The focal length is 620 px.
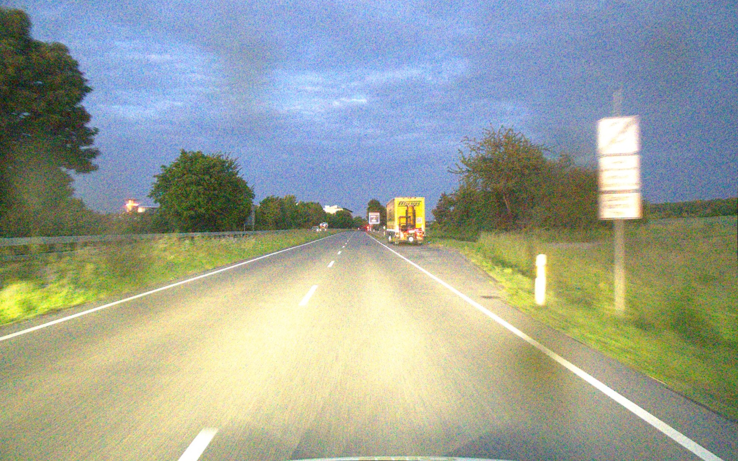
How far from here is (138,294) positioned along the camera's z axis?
13741mm

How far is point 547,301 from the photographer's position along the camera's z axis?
1272 centimetres

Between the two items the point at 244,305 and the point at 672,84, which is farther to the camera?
the point at 244,305

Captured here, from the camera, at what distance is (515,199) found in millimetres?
56464

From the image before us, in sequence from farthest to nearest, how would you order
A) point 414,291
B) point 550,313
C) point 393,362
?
1. point 414,291
2. point 550,313
3. point 393,362

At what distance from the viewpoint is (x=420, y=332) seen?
9.31 meters

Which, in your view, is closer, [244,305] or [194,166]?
[244,305]

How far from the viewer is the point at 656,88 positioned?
34.6ft

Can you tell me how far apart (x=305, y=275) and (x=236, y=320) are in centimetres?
964

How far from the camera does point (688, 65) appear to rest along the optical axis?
33.6ft

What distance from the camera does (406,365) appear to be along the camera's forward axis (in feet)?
22.9

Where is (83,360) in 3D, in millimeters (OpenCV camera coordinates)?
(-3308, 1450, 7053)

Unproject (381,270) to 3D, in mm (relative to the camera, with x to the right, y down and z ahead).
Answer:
(231, 1522, 22676)

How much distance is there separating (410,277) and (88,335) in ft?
39.2

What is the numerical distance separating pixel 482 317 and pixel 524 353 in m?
3.02

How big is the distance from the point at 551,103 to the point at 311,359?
6464 mm

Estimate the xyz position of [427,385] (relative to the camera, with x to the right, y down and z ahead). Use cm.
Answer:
(51, 148, 607)

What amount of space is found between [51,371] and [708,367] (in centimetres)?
704

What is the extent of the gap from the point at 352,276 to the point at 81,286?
8.78m

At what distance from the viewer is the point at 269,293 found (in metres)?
14.5

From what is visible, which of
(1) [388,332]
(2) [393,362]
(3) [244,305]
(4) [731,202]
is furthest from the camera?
(3) [244,305]

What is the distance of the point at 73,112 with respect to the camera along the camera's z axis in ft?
116

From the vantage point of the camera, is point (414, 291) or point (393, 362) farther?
point (414, 291)
